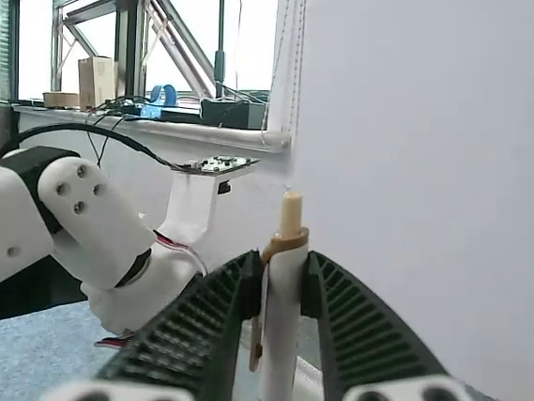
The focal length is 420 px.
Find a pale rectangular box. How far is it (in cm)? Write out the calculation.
Pixel: (97, 69)
Endpoints: (96, 56), (97, 106)
Apparent size = √((97 − 96)² + (106 − 56)²) = 50 px
Physical size ≈ 15.4 cm
Depth = focal length × physical size ÷ apparent size = 420 × 15.4 ÷ 50 = 129.4 cm
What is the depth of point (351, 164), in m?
0.608
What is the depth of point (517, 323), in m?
0.462
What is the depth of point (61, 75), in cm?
179.5
